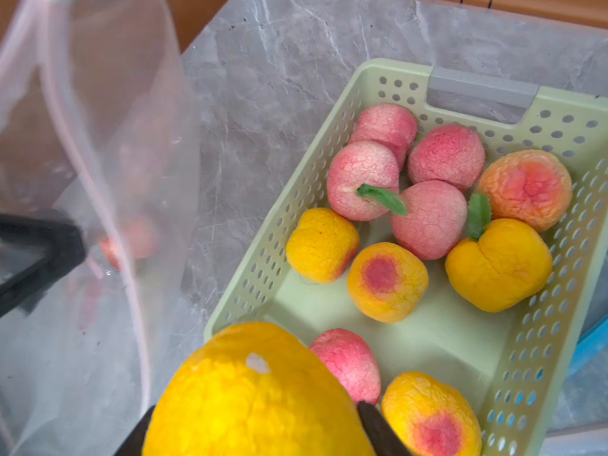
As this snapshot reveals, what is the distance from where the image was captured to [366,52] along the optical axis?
44.7cm

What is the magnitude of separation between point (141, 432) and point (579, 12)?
22.16 inches

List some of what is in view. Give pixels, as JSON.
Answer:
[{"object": "bag", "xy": [53, 125]}]

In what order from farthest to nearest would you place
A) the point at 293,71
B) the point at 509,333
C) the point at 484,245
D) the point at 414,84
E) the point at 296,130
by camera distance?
1. the point at 293,71
2. the point at 296,130
3. the point at 414,84
4. the point at 509,333
5. the point at 484,245

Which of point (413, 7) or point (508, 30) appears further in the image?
point (413, 7)

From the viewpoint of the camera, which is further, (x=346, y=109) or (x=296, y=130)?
(x=296, y=130)

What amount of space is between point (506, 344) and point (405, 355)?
7.7 centimetres

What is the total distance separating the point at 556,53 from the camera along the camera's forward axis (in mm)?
392

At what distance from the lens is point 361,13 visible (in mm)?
478

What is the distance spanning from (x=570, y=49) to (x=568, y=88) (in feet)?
0.17

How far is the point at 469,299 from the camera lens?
10.72 inches

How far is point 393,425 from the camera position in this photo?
0.744 ft

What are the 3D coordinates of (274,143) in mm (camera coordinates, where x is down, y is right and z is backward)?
(-101, -41, -412)

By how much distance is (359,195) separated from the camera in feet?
0.92

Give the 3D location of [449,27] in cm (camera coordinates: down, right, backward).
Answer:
(-23.3, 17.7, -43.7)

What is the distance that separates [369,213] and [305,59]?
0.28 meters

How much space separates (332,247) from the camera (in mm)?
284

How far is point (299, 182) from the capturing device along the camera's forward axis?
290 mm
